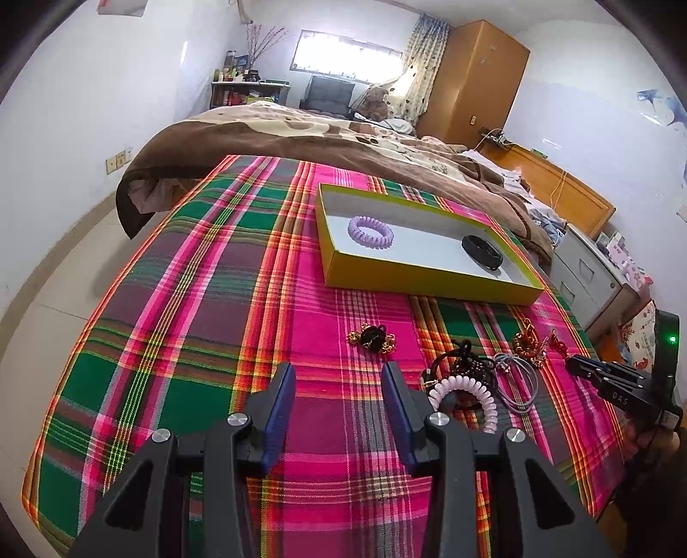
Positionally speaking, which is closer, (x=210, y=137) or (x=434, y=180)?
(x=210, y=137)

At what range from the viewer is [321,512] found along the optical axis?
3.75 inches

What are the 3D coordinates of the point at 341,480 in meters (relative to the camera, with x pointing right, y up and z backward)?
(0.001, -0.091, -0.111)

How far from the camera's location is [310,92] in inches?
82.13

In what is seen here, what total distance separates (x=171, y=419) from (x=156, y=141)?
860 mm

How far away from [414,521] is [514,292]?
253 mm

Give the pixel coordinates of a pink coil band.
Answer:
[466, 397]

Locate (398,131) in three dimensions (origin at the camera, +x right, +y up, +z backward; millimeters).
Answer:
(580, 1685, -2203)

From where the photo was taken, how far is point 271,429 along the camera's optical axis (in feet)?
0.246

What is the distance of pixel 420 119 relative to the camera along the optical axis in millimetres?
2323

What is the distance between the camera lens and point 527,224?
0.887 metres

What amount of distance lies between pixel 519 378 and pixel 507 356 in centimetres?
3.0

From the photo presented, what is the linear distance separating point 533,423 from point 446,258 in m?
0.212

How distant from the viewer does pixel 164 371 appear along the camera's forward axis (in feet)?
0.404

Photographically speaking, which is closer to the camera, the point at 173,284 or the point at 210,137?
the point at 173,284

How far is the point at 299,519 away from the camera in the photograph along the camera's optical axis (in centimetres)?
9.0

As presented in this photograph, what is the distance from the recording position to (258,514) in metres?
0.087

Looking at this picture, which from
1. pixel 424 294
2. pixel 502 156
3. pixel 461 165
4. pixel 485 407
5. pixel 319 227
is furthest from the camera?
pixel 502 156
